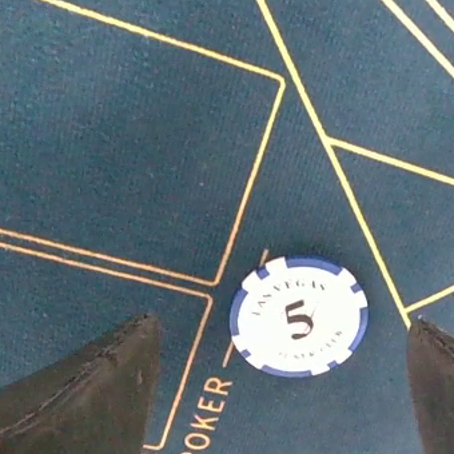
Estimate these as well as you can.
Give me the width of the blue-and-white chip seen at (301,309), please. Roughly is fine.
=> My estimate is 4 cm.
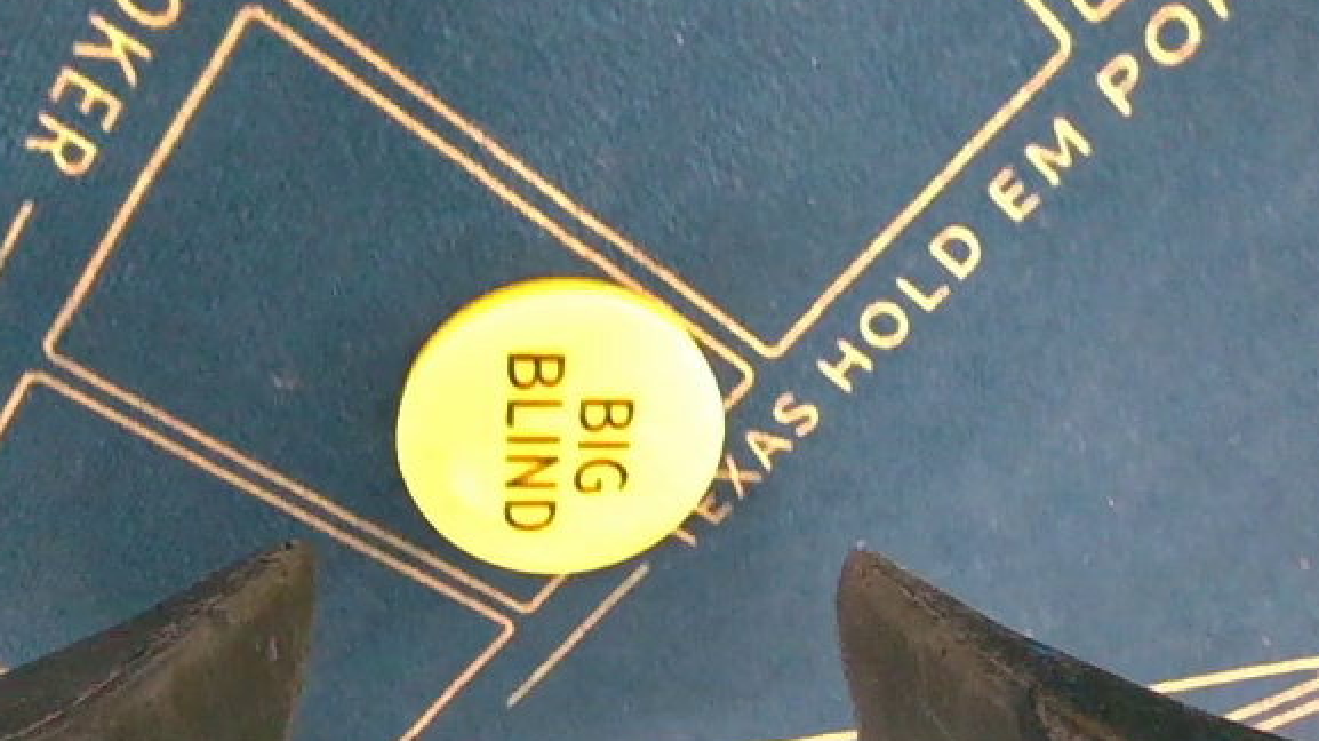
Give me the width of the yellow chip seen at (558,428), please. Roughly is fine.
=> My estimate is 5 cm.
